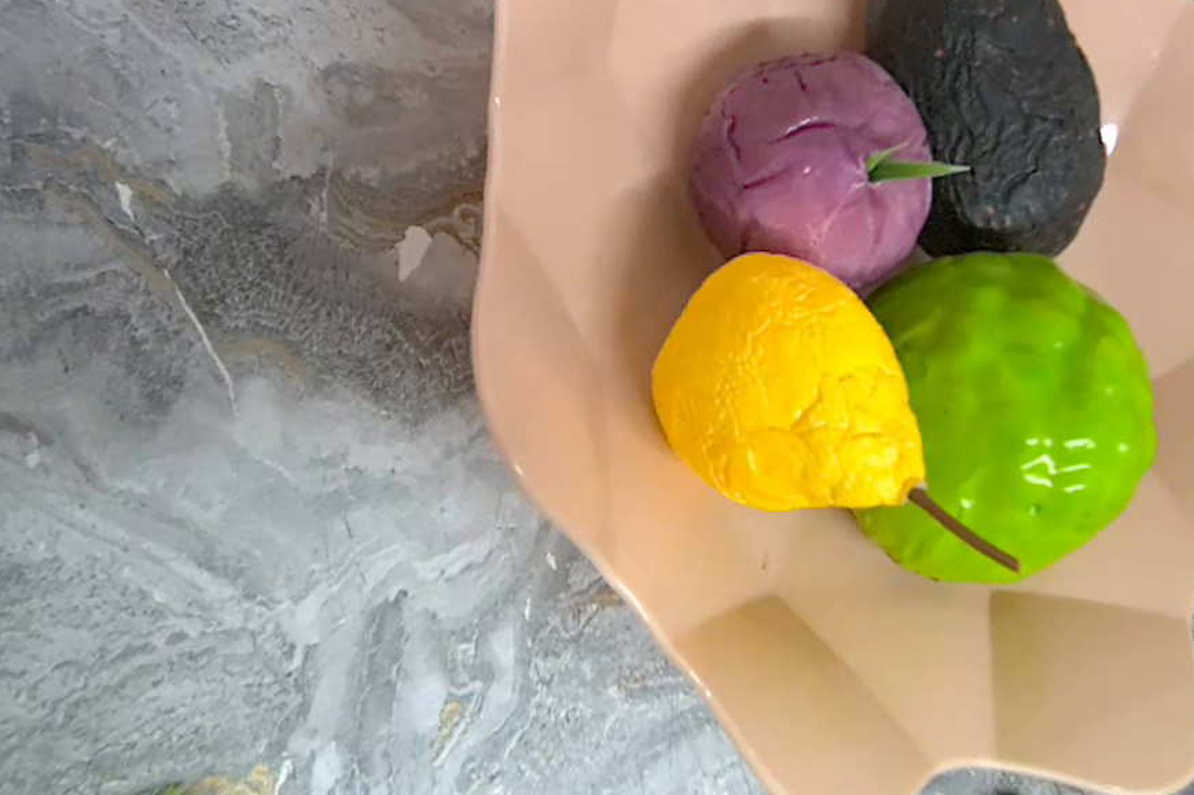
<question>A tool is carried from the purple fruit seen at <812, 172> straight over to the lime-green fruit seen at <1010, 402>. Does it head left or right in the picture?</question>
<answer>right</answer>
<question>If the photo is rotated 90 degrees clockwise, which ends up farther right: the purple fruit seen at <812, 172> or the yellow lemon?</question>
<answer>the purple fruit</answer>
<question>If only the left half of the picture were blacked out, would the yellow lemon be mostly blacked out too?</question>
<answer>no</answer>
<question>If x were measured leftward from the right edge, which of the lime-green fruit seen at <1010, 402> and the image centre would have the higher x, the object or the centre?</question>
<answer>the centre</answer>
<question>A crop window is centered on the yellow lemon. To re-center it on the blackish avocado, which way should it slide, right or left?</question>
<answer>right</answer>
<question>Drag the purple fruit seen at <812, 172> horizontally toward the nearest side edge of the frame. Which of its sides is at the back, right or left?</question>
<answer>left</answer>
